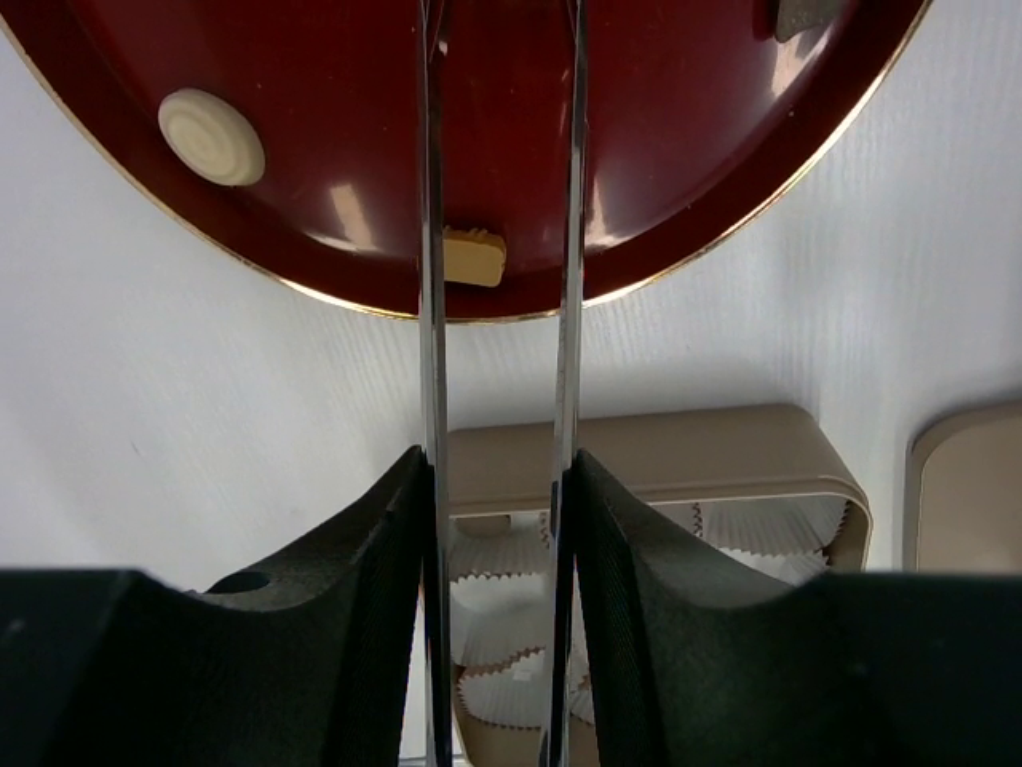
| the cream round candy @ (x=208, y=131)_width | 2.7 centimetres |
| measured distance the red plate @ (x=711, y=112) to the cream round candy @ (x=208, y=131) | 17.7 centimetres |
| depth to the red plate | 21.9 centimetres |
